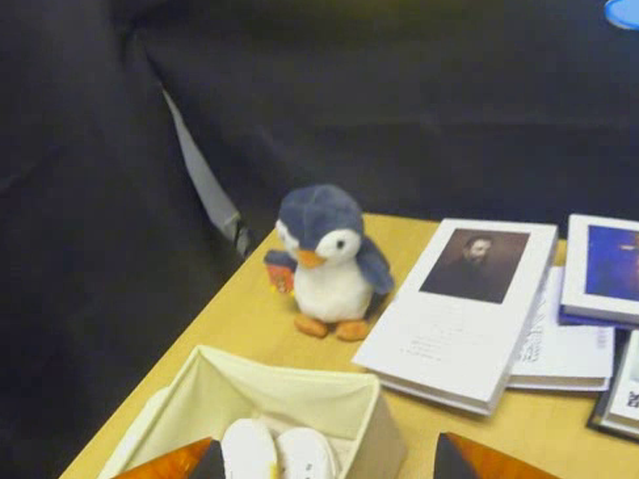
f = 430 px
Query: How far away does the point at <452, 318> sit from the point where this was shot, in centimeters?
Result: 43.0cm.
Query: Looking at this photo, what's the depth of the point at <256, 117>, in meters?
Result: 0.828m.
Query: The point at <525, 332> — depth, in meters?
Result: 0.391m.
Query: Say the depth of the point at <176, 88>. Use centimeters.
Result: 88.6cm.
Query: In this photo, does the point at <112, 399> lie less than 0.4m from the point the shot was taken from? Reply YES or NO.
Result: NO.
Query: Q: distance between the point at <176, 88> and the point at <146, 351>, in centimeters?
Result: 71.6cm.
